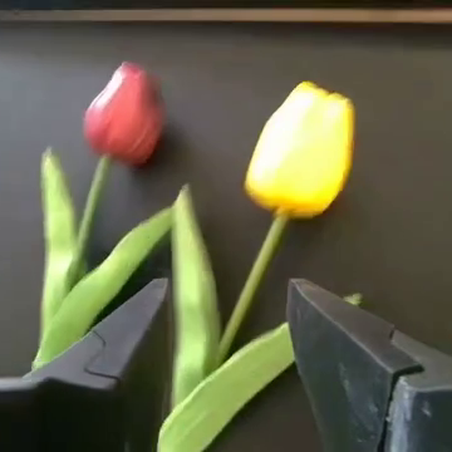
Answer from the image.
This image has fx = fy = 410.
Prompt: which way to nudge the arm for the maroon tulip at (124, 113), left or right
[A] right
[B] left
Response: B

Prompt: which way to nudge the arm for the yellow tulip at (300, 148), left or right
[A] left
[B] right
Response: B

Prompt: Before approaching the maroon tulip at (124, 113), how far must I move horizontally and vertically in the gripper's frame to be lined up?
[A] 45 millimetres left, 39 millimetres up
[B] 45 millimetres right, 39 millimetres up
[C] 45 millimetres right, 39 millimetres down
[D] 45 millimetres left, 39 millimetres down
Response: A

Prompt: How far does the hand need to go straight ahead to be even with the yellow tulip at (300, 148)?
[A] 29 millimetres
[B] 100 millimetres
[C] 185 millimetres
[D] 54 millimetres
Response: D

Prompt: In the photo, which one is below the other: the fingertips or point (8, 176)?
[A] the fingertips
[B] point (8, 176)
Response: A

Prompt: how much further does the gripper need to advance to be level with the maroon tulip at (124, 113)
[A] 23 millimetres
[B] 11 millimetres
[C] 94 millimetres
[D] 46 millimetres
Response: C

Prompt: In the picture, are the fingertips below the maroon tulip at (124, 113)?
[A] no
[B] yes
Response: B

